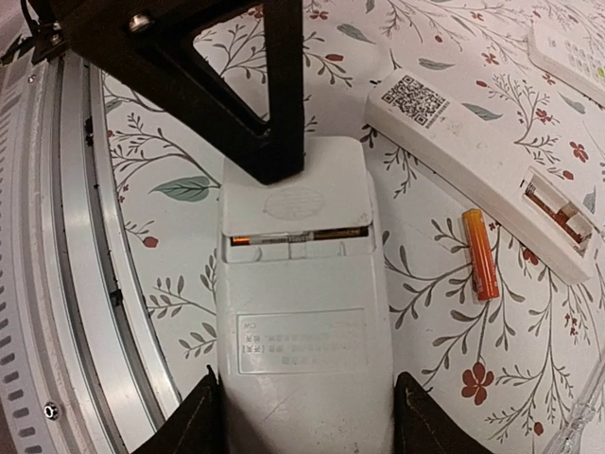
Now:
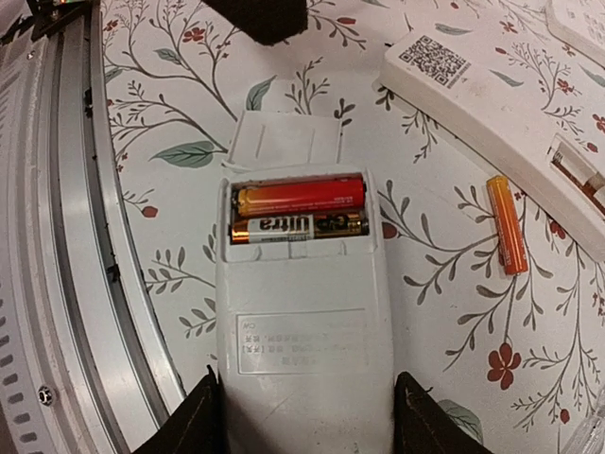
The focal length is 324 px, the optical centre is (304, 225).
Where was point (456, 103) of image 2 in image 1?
[433, 142]
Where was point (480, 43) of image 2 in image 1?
[462, 76]
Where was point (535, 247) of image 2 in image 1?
[508, 273]
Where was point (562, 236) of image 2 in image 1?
[535, 262]
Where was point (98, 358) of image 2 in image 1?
[103, 377]
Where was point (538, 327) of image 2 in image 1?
[510, 347]
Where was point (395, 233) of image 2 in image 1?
hidden
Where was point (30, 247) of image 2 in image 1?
[35, 270]
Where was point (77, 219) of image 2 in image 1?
[80, 246]
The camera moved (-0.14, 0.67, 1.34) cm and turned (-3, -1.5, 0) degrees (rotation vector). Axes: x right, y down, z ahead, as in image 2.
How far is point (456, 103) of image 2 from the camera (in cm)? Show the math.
Match in image 1: (433, 142)
Lens distortion: too large to triangulate
Depth ~ 12.2 cm
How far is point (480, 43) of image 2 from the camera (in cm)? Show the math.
Match in image 1: (462, 76)
Lens distortion: too large to triangulate
Depth ~ 16.0 cm
